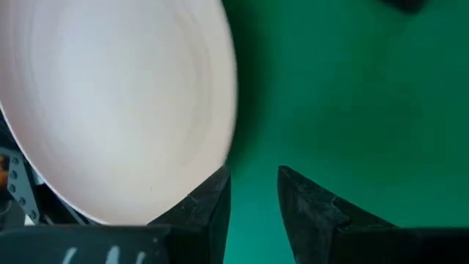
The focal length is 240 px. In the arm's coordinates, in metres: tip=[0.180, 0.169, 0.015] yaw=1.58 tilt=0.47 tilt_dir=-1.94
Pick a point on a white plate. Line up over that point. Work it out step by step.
White plate: at (118, 72)
Spot straight below the gripper: (278, 157)
Offset right in the image ≈ -0.115 m
Offset up in the image ≈ 0.052 m
Image right, in the arm's axes = (cos(yaw), sin(yaw)) = (cos(1.58), sin(1.58)) = (-0.009, 1.000)
Image up, in the arm's axes = (-sin(yaw), cos(yaw)) = (-1.000, -0.009)
Move = offset right * image right + offset up * image up = -0.115 * (-0.009, 1.000) + 0.052 * (-1.000, -0.009) = (-0.051, -0.115) m
New position = tip + move = (0.180, 0.169) + (-0.051, -0.115) = (0.129, 0.054) m
Distance to move = sqrt((-0.051)^2 + (-0.115)^2) = 0.126 m
Lined up to begin with (within 0.02 m)? 0.126 >= 0.02, so no
